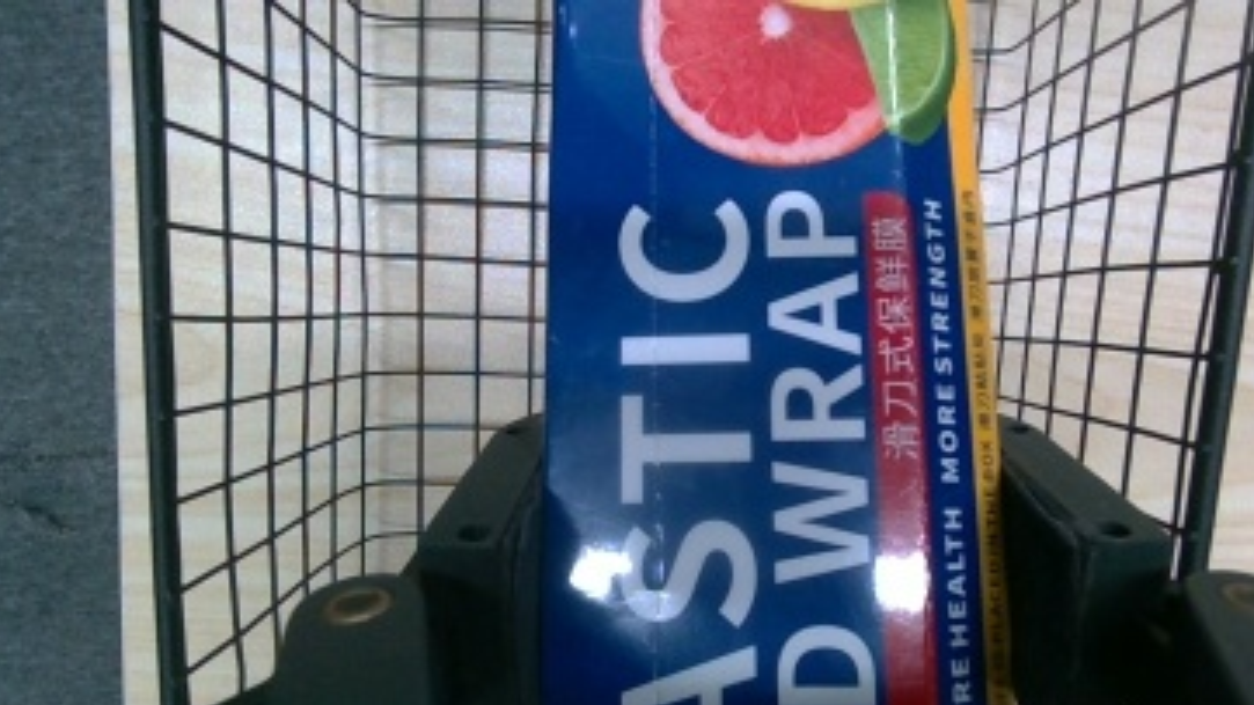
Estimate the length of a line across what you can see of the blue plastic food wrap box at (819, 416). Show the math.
Physical size ≈ 4.3 cm
Endpoints: (547, 416), (995, 416)
Size in the image = 995 − 547 = 448 px
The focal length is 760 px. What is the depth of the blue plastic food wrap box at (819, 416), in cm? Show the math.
Depth = focal length × physical size / size in the image = 760 × 4.3 / 448 = 7.3 cm
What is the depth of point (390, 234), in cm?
16.9
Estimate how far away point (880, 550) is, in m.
0.069
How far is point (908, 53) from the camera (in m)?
0.077
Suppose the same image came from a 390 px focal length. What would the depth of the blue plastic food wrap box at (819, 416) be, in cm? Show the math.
Depth = focal length × physical size / size in the image = 390 × 4.3 / 448 = 3.7 cm
